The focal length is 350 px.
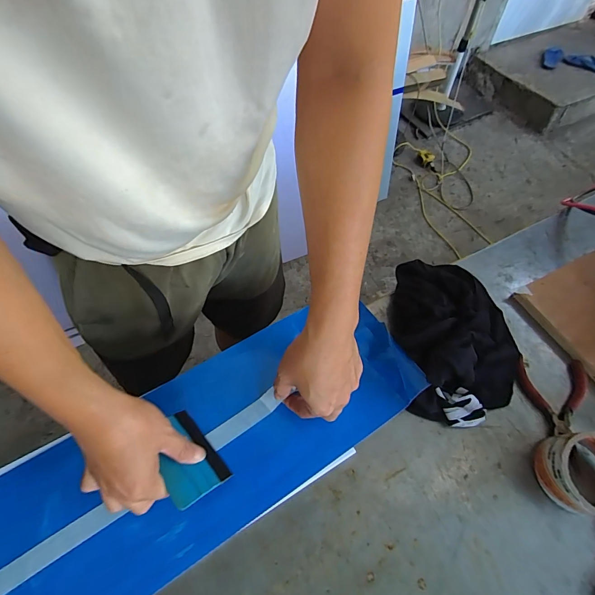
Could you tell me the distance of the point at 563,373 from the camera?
490 mm

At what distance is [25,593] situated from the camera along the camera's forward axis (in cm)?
35.5

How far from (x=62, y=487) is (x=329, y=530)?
0.335 metres

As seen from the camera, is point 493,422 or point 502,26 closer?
point 493,422

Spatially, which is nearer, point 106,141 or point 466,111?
point 106,141

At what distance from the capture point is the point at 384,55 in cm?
27.5

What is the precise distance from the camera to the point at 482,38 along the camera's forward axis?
2.049 meters

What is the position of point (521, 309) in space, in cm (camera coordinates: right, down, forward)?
(34.6, 1.9, 54.3)

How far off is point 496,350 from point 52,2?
52.4cm

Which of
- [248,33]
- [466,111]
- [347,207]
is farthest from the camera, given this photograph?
[466,111]

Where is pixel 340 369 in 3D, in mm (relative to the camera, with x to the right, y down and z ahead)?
(44, 74, 364)

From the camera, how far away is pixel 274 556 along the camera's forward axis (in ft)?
1.236

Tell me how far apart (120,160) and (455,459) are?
47.2cm

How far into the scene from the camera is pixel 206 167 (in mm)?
304

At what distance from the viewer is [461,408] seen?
444 millimetres

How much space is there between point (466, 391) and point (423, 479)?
0.396 ft

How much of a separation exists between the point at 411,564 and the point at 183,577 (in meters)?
0.241

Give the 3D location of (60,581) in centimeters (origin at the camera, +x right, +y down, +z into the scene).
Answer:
(-24.5, 29.3, 36.3)

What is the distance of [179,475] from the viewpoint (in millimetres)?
362

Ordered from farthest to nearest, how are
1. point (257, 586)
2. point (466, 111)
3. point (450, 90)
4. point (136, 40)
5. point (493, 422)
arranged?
point (466, 111), point (450, 90), point (493, 422), point (257, 586), point (136, 40)

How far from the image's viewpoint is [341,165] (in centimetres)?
30.3

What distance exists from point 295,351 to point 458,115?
7.342ft

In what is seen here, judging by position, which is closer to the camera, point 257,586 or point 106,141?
point 106,141
